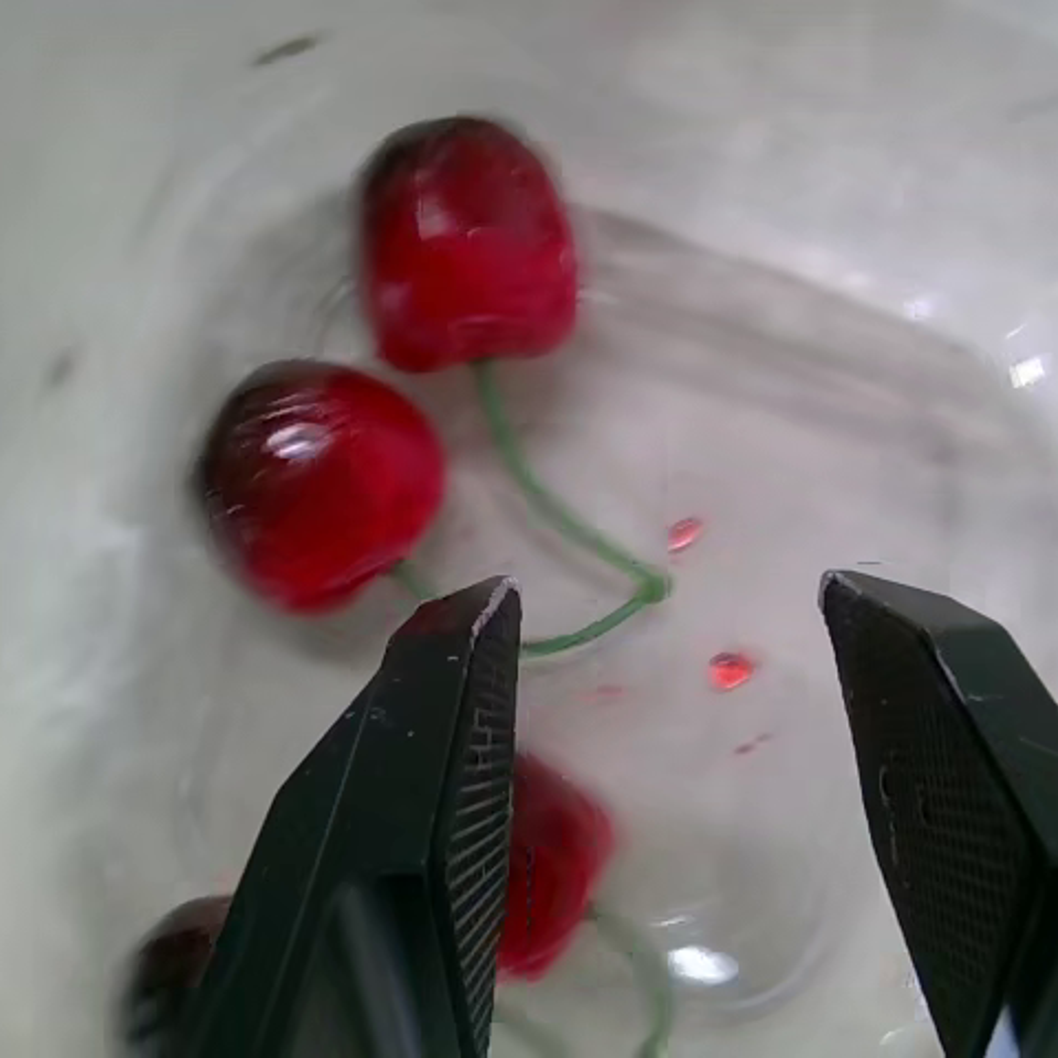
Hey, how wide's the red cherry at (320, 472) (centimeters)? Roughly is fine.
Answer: From the image, the width of the red cherry at (320, 472) is estimated at 3 centimeters.
